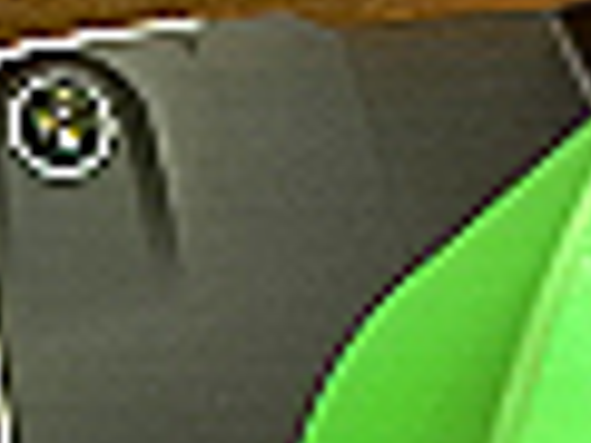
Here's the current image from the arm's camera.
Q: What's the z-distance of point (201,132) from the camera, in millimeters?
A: 507
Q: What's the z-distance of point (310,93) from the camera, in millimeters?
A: 535
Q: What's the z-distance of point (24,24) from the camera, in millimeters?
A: 685
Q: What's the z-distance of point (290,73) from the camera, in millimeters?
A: 537
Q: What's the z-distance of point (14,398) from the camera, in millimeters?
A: 419
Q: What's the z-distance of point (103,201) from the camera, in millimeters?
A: 475
